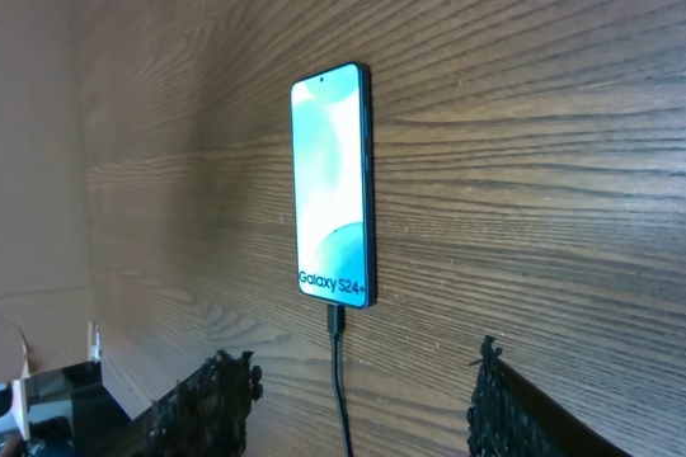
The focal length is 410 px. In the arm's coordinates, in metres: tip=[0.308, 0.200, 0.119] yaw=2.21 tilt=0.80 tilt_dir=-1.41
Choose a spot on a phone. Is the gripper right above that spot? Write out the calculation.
Phone: pixel (332, 118)
Going straight down, the gripper lands at: (556, 284)
Gap right in the image ≈ -0.145 m
Gap up in the image ≈ 0.089 m
Image right, in the arm's axes = (cos(yaw), sin(yaw)) = (cos(2.21), sin(2.21)) = (-0.597, 0.803)
Image up, in the arm's axes = (-sin(yaw), cos(yaw)) = (-0.803, -0.597)
Move = gap right × image right + gap up × image up = -0.145 × (-0.597, 0.803) + 0.089 × (-0.803, -0.597) = (0.015, -0.170) m
New position = tip + move = (0.308, 0.200) + (0.015, -0.170) = (0.323, 0.030) m
Distance to move = √(0.015² + (-0.170)²) = 0.171 m
Lined up (within 0.02 m)? 0.171 ≥ 0.02, so no
